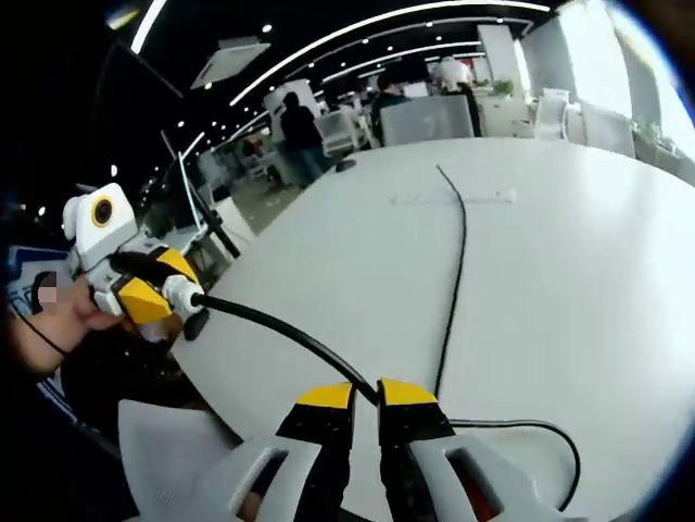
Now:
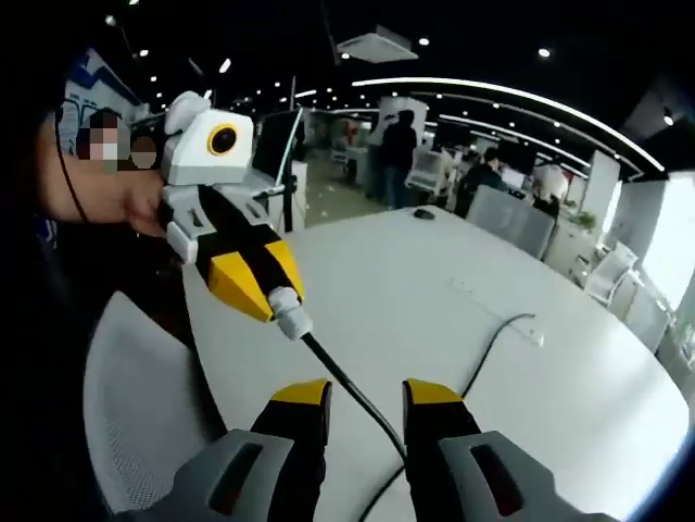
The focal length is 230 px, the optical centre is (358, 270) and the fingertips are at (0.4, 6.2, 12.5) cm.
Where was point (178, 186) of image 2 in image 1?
[93, 267]
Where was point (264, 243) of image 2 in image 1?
[156, 258]
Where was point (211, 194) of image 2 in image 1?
[117, 256]
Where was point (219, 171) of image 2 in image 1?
[115, 235]
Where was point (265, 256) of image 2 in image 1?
[157, 266]
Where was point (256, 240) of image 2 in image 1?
[151, 261]
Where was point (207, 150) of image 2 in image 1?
[97, 227]
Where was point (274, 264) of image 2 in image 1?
[164, 267]
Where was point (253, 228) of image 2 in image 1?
[149, 255]
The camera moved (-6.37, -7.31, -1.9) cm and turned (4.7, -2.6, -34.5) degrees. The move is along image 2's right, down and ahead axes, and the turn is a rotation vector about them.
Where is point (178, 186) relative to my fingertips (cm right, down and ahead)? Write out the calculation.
Match in image 1: (93, 267)
Lens distortion: too large to triangulate
Depth ≈ 13.1 cm
Right of the camera ≈ -14.1 cm
Down from the camera ≈ -6.6 cm
Offset = (right, down, depth) - fingertips = (-14.1, -6.6, 13.1) - (0.4, 6.2, 12.5) = (-14.5, -12.8, 0.6) cm
Between the fingers? no
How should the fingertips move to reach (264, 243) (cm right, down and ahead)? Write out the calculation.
Match in image 1: (156, 258)
Lens distortion: too large to triangulate
Depth ≈ 14.6 cm
Right of the camera ≈ -6.3 cm
Down from the camera ≈ -1.9 cm
Offset = (right, down, depth) - fingertips = (-6.3, -1.9, 14.6) - (0.4, 6.2, 12.5) = (-6.7, -8.1, 2.1) cm
Between the fingers? no
